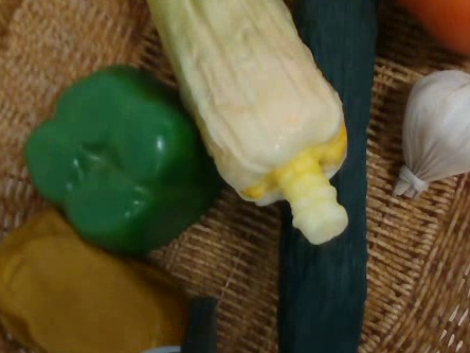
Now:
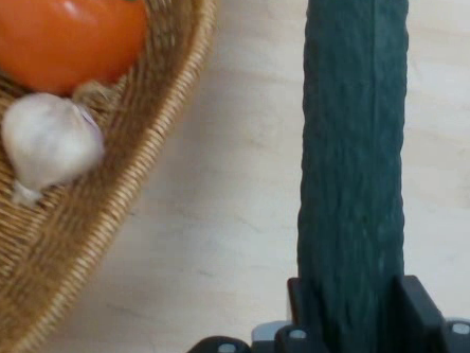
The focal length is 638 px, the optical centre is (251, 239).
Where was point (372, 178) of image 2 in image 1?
out of view
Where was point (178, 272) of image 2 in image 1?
out of view
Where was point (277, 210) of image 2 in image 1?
out of view
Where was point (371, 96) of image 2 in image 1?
out of view
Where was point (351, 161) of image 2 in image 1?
out of view
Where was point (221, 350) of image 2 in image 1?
on the gripper
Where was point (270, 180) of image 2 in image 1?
out of view
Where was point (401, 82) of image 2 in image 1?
out of view
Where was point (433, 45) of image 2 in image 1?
out of view
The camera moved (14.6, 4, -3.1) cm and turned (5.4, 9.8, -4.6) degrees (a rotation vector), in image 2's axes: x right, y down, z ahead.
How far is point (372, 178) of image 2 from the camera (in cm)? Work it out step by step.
Same point in image 1: out of view, so can't triangulate
Estimated depth ≈ 18.6 cm
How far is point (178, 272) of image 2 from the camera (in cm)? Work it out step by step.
Same point in image 1: out of view, so can't triangulate
Estimated depth ≈ 35.7 cm
